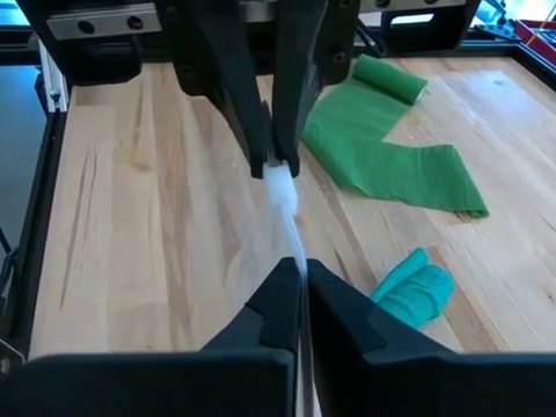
1. How far is the spot at pixel 189,290 from me, looking through this camera, in inches? Digits only.
11.8
2. Does the camera see the spot at pixel 425,302 from a shorter distance than the spot at pixel 130,29?
No.
3. In the actual world, the spot at pixel 105,233 is how far from the spot at pixel 130,29, in inches? Digits only.
8.5
4. Let me know the depth of the spot at pixel 105,233. Report lengths in inches. Digits only.
12.8
5. Which has the larger depth value, the spot at pixel 520,167 or the spot at pixel 404,336?
spot at pixel 520,167
6. Work out how far the spot at pixel 170,316 is from the camera's viewpoint. Report lengths in inches. Digits only.
11.1
